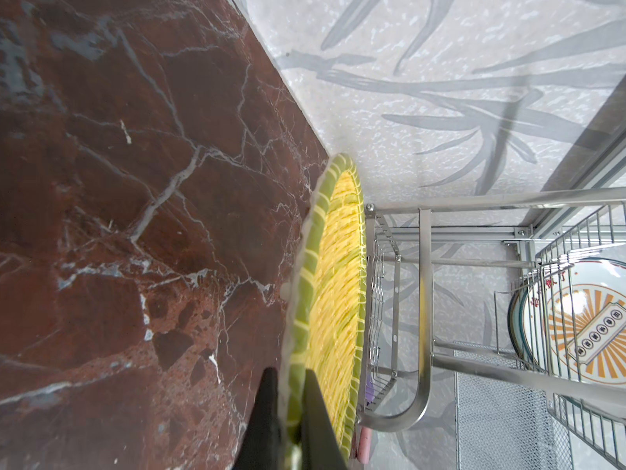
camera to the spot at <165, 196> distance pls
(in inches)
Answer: Somewhere near 6.4 in.
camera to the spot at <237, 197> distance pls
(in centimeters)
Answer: Depth: 22.4 cm.
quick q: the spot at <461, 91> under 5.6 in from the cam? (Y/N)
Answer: N
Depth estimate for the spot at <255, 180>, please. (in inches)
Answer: 9.8 in from the camera.
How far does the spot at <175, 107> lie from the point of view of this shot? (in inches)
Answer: It's about 6.7 in away.
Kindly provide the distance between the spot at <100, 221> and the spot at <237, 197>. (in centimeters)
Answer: They're about 10.6 cm apart.
